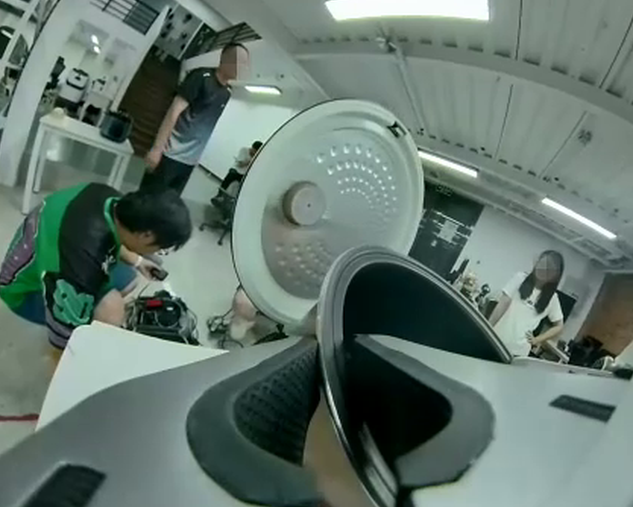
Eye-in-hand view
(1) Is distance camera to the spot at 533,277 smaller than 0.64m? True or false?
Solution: false
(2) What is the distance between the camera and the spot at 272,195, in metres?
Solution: 0.191m
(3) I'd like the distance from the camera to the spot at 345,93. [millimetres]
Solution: 3239mm
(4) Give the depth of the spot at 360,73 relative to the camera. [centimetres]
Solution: 249.8cm
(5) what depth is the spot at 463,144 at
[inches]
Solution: 113.9in
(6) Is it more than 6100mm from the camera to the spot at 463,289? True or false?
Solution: false
